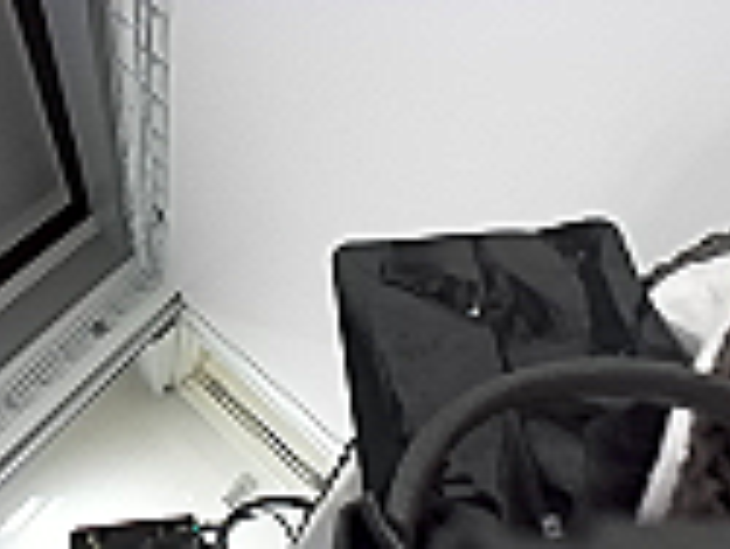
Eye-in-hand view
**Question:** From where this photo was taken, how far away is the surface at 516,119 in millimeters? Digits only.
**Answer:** 523

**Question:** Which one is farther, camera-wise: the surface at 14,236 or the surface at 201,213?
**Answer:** surface at 14,236

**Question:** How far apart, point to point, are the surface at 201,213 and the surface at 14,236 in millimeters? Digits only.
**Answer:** 787

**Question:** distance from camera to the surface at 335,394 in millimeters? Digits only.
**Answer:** 1368

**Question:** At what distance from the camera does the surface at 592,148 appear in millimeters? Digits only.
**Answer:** 498

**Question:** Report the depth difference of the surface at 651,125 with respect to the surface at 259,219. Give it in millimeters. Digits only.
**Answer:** -544

